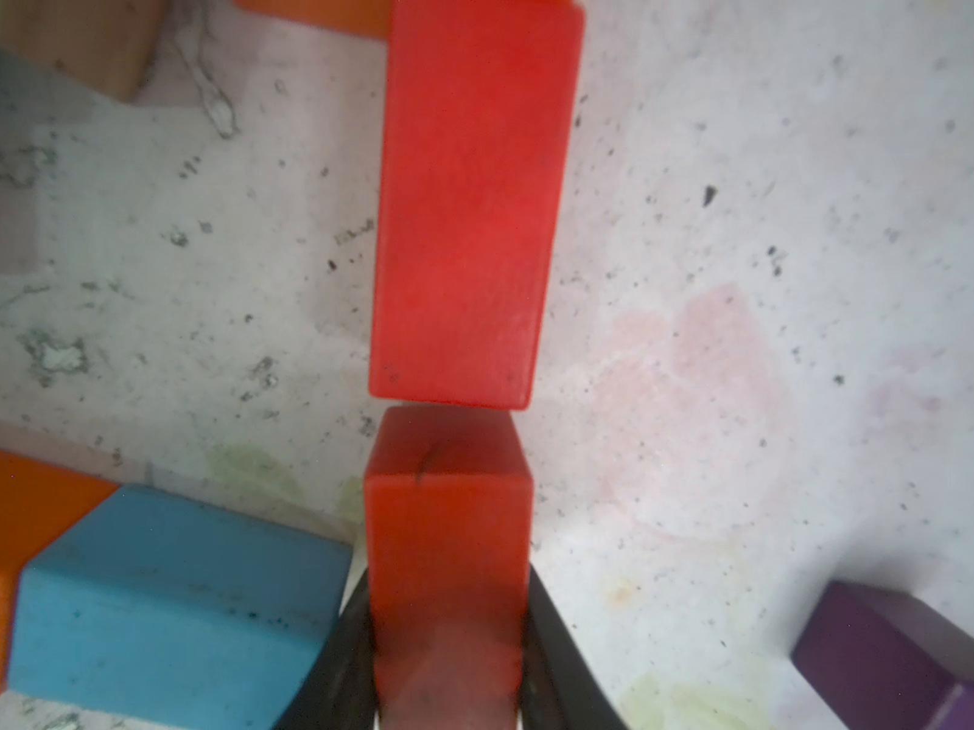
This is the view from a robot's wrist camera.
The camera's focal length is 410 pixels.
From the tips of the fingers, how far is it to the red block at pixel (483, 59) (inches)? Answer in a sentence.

The fingertips are 3.8 in from the red block at pixel (483, 59).

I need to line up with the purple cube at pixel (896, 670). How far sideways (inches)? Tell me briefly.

It's 4.4 in to the right.

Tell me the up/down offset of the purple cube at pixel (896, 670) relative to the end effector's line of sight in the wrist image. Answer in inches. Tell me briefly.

Jog 0.9 in down.

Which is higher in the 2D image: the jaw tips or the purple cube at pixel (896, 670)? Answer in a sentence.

In the 2D image, the jaw tips appear higher than the purple cube at pixel (896, 670).

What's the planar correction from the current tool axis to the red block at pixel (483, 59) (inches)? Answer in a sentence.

It's 0.2 in to the right and 3.8 in up in the gripper's frame.

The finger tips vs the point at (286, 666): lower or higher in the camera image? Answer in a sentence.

The finger tips are higher in the camera image.

